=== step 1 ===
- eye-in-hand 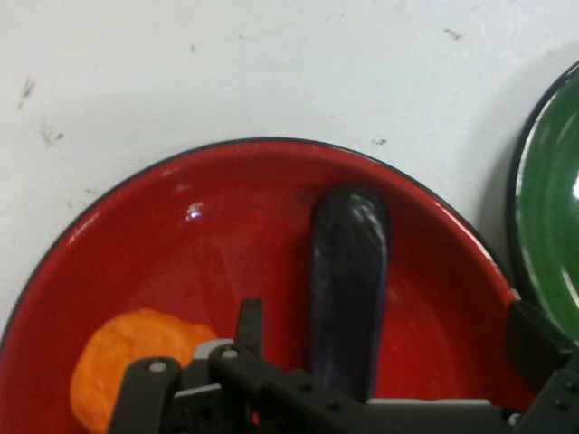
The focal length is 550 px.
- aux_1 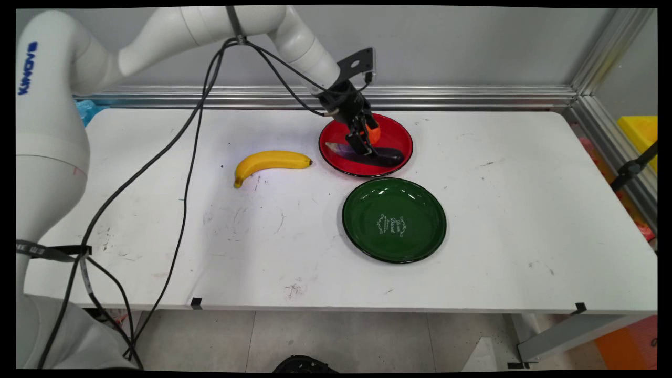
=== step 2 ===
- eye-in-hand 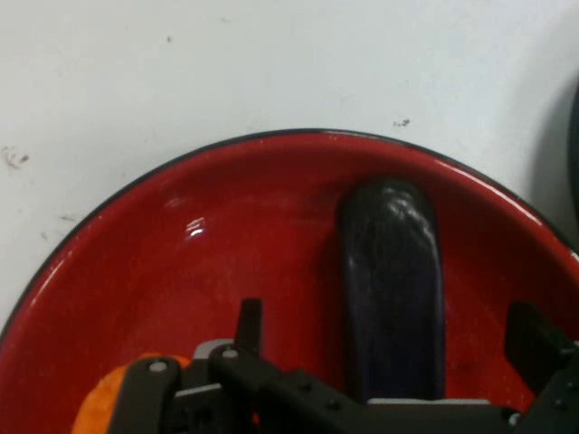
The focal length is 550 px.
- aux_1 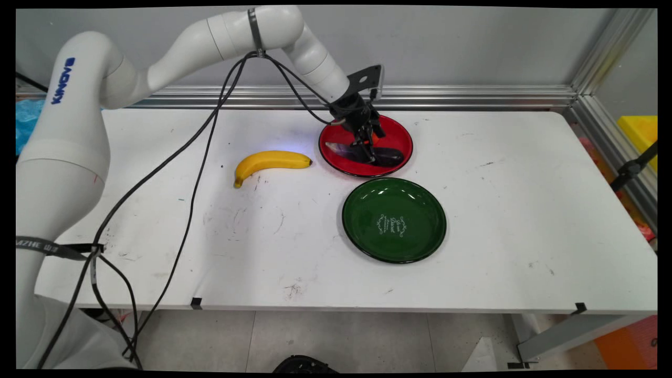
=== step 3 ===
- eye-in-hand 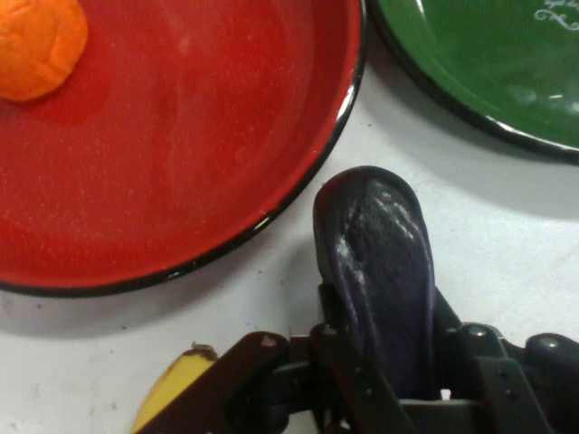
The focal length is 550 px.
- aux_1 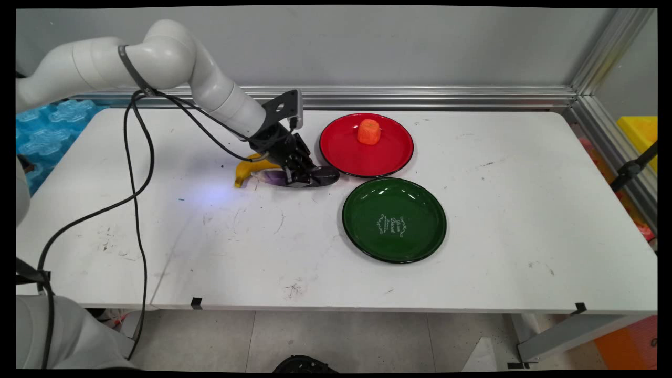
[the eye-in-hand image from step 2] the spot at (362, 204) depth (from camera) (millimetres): 215
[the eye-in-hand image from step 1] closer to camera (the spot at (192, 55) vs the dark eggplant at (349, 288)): dark eggplant at (349, 288)
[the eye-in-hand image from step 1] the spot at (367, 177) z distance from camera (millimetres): 274
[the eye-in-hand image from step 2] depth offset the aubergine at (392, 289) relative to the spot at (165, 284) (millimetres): -43
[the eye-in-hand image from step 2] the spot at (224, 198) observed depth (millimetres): 249
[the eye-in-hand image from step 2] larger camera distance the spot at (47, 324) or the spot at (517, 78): spot at (517, 78)
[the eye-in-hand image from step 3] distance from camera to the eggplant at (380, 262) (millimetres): 163
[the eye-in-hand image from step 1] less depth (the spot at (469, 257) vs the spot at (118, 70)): spot at (469, 257)
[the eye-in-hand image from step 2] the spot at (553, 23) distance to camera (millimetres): 269
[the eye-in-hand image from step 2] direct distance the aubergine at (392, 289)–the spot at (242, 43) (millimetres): 157
